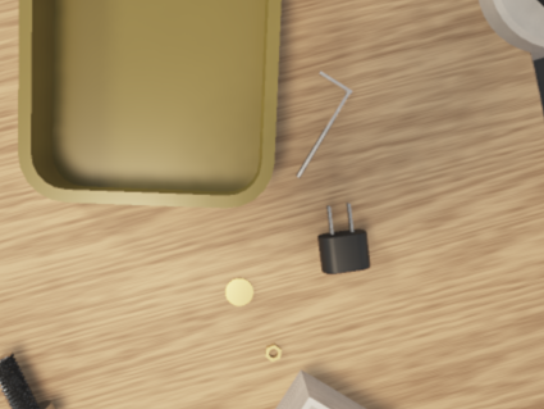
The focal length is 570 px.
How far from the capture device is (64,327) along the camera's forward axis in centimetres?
36.2

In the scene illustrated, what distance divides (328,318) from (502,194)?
0.140m

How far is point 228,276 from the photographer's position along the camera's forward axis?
0.367 meters

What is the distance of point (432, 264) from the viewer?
0.375 meters

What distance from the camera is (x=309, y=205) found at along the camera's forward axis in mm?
366

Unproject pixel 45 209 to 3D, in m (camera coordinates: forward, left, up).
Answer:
(0.355, 0.144, -0.003)

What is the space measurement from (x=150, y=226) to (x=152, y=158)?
44 mm

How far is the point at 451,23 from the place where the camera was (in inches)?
14.28

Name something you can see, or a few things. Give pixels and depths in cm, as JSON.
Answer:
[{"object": "charger", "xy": [343, 248], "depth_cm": 34.8}, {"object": "tray", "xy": [149, 78], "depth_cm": 35.0}, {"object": "bolt", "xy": [22, 401], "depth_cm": 34.4}, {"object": "nut", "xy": [273, 357], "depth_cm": 37.0}, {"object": "hex key", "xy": [329, 123], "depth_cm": 36.0}, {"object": "coin", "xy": [240, 291], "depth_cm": 36.6}]

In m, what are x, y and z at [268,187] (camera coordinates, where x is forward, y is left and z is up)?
(0.364, 0.003, 0.011)

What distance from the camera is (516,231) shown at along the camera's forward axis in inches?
14.84

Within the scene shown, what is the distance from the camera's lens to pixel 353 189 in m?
0.367

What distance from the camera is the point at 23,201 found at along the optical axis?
35.4 centimetres
